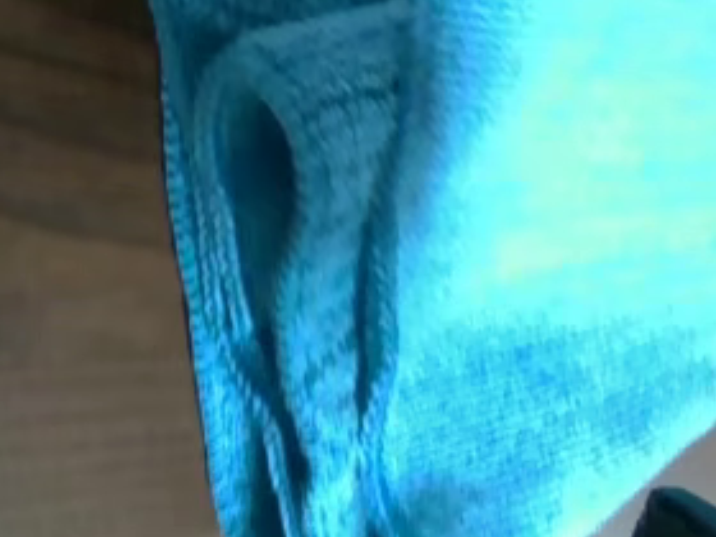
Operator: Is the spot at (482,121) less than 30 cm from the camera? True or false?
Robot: true
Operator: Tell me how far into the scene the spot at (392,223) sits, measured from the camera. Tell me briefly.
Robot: Around 13.2 cm.
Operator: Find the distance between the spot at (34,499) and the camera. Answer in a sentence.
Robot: Its depth is about 13.8 cm.
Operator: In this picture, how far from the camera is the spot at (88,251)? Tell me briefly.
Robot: Estimated at 13.8 cm.
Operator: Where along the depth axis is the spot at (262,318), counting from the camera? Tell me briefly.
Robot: 13.0 cm from the camera.
